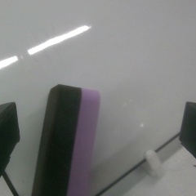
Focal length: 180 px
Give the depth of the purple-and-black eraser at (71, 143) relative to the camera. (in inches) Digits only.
4.1
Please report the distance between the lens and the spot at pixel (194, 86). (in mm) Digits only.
216
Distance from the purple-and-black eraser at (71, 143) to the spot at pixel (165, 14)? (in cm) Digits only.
17.9
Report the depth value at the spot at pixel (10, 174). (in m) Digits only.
0.134
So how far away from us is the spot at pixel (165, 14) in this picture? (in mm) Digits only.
203
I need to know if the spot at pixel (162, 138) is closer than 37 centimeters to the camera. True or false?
true
